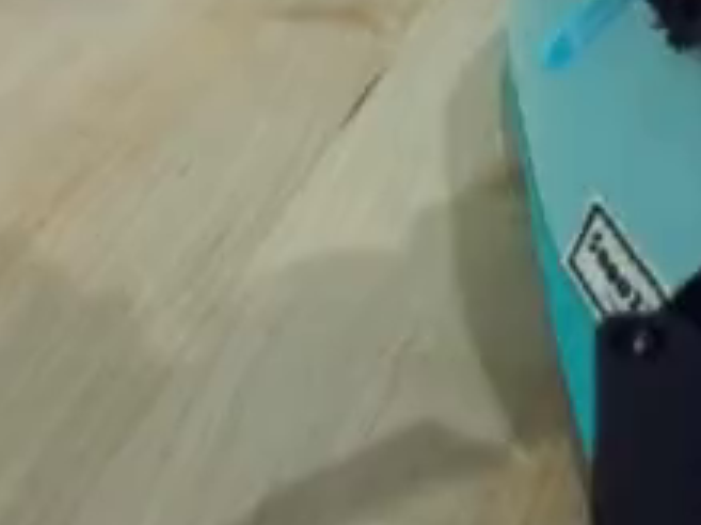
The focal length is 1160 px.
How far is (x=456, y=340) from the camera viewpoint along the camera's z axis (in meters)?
0.299

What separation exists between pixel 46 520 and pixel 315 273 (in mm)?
92

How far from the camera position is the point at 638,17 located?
22.6 cm

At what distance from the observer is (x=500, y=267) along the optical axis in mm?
319

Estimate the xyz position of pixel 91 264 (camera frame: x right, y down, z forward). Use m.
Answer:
(-0.067, 0.000, 0.329)

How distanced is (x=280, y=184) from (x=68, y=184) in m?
0.060

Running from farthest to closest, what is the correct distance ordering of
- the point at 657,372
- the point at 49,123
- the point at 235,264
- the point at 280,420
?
1. the point at 49,123
2. the point at 235,264
3. the point at 280,420
4. the point at 657,372

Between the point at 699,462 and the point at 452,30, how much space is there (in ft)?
1.030

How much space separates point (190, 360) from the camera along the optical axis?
0.984ft

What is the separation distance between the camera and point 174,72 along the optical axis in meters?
0.400

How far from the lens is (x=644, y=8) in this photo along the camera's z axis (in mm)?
224

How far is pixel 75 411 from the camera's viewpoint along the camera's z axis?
290 mm

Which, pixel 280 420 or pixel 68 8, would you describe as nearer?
pixel 280 420

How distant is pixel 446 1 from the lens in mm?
431

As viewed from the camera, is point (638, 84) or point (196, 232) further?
point (196, 232)

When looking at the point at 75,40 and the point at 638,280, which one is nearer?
the point at 638,280

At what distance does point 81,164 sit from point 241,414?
11.5 cm

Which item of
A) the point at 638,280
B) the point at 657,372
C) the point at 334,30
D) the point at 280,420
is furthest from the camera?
the point at 334,30

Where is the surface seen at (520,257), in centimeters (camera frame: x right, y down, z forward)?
(4.7, -0.1, 32.2)

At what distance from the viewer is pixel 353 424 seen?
281 mm

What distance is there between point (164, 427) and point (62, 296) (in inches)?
2.19

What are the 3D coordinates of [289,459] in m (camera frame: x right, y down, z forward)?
(-0.013, 0.044, 0.274)

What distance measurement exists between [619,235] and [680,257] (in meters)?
0.017
